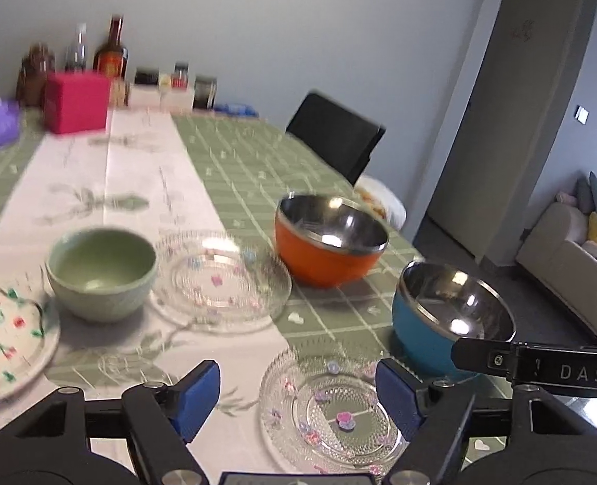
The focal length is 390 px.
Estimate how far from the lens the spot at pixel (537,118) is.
~2.09m

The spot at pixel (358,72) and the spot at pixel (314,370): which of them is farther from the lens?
the spot at pixel (358,72)

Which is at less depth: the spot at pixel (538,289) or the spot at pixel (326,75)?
the spot at pixel (326,75)

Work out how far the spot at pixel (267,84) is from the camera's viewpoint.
~1.19m

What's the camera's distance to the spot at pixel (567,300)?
~2.06m

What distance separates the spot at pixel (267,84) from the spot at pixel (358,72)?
~0.34m

